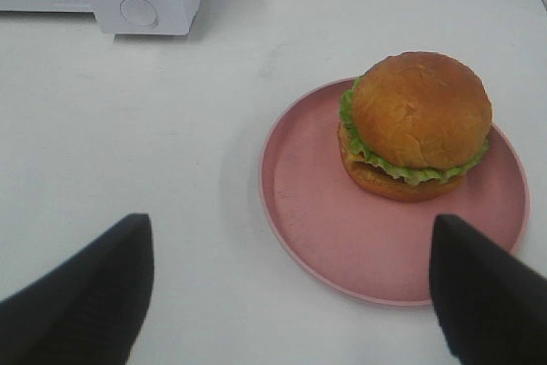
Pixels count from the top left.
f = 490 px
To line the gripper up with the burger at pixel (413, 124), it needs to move 87 millimeters right.
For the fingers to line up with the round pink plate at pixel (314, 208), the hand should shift 22 millimeters right.
